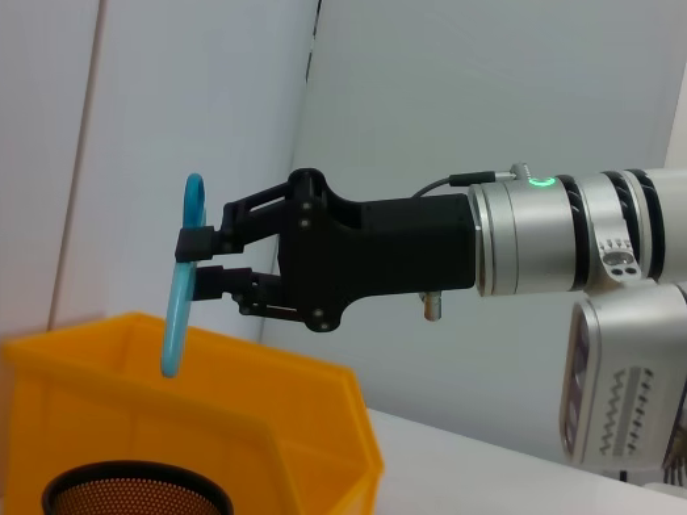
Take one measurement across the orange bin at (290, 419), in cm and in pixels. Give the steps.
True size ≈ 23.0 cm
Opposite edges: (12, 414), (367, 414)
Size in pixels = 367 − 12 = 355 px
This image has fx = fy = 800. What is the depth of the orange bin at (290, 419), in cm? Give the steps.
Distance = focal length × true size ÷ size in pixels = 800 × 23.0 ÷ 355 = 51.8 cm
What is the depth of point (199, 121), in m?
0.715
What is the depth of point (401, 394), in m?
0.918
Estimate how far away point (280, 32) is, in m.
0.840
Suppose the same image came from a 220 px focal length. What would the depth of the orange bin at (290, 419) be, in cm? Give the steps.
Distance = focal length × true size ÷ size in pixels = 220 × 23.0 ÷ 355 = 14.3 cm
